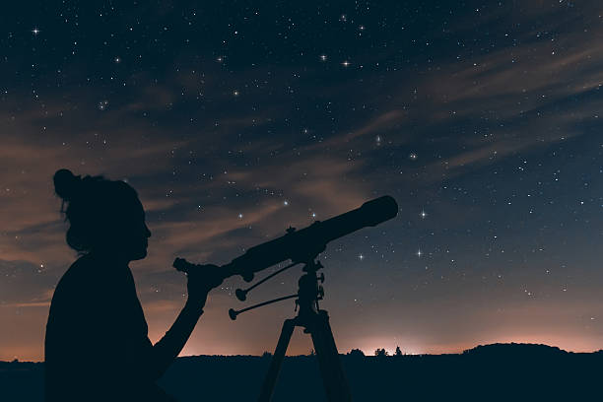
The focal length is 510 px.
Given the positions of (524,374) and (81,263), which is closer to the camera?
(81,263)

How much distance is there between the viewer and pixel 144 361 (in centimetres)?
270

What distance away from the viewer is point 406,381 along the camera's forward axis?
11.3 metres

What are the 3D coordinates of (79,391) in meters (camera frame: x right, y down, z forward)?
(-1.06, 0.91, 2.41)

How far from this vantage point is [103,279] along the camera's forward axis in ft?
8.41

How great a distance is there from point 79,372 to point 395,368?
10435 millimetres

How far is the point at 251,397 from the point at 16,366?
654 centimetres

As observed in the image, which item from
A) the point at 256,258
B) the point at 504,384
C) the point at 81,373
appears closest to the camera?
the point at 81,373

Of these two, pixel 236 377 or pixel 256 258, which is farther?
pixel 236 377

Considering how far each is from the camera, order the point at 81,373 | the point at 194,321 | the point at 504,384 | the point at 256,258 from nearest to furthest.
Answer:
the point at 81,373
the point at 194,321
the point at 256,258
the point at 504,384

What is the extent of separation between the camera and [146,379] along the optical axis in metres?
2.61

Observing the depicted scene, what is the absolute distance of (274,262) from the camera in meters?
4.17

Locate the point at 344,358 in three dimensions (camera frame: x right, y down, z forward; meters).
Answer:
(1.05, 3.84, 12.37)

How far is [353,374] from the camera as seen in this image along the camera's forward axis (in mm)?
11586

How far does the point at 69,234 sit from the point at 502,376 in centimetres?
1046

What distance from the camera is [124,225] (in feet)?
9.68

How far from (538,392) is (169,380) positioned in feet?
26.0

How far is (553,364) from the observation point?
1123 cm

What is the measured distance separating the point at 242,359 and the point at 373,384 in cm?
337

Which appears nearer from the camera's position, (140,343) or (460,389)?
(140,343)

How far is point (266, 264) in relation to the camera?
4.19 m

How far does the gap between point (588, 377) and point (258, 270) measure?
9.86 m

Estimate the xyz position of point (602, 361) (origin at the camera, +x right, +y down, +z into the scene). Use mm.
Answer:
(6631, 3527, 11156)
